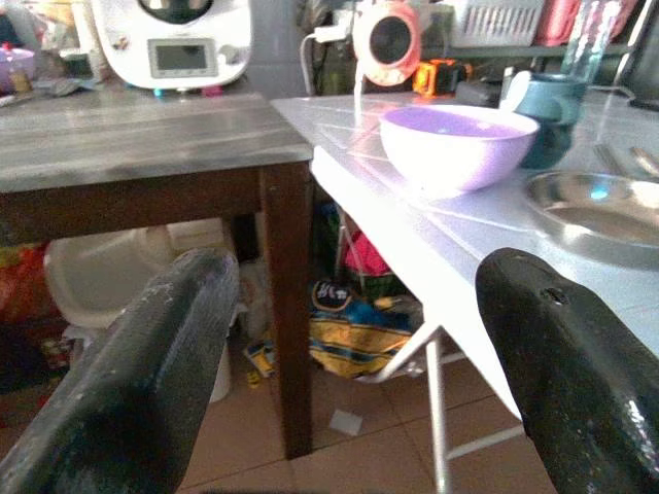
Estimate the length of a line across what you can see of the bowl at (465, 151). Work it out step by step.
Physical span ≈ 12.0 cm
Endpoints: (385, 151), (527, 151)
Apparent span = 527 − 385 = 142 px
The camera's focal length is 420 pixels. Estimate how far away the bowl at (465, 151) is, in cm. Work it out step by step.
Depth = focal length × physical span / apparent span = 420 × 12.0 / 142 = 35.5 cm
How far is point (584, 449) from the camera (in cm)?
6.1
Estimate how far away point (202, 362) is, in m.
0.077
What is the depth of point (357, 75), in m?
0.834
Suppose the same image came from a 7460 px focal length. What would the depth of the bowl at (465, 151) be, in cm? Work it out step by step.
Depth = focal length × physical span / apparent span = 7460 × 12.0 / 142 = 630.4 cm
